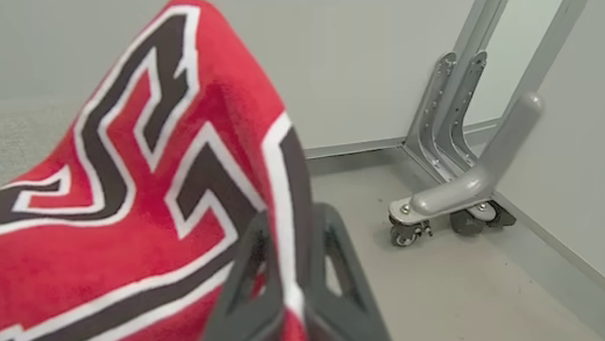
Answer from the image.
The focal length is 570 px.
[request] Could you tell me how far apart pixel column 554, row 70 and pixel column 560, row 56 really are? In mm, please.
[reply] Roughly 20 mm
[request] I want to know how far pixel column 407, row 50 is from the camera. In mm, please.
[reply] Roughly 879 mm
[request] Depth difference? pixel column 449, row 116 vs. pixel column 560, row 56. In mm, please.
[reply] Roughly 215 mm
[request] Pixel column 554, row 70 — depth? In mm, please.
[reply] Roughly 804 mm
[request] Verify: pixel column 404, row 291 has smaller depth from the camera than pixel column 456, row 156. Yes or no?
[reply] Yes
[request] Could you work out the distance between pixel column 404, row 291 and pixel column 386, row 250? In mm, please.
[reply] Roughly 77 mm
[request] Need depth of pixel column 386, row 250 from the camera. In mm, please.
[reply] Roughly 885 mm
